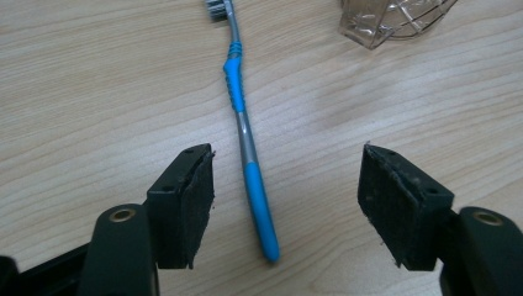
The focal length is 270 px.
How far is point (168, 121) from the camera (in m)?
0.161
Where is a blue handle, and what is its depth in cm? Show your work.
Pixel: (260, 210)
Opposite edges: (249, 163), (272, 260)
Apparent span = √((272 − 249)² + (260 − 163)²) = 100 px
Actual span ≈ 4.9 cm
Distance = focal length × actual span ÷ apparent span = 270 × 4.9 ÷ 100 = 13.2 cm
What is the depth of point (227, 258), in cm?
13.4
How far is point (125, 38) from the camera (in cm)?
18.4
